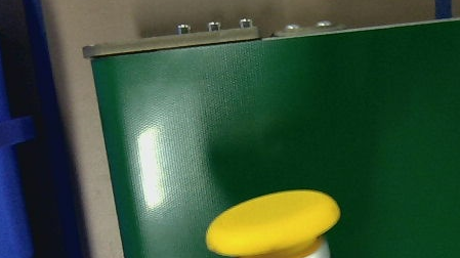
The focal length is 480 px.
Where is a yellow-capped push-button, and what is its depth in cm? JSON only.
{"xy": [275, 228], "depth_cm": 14.1}
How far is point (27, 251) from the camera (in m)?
0.284
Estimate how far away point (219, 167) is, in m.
0.224
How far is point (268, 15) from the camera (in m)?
0.281
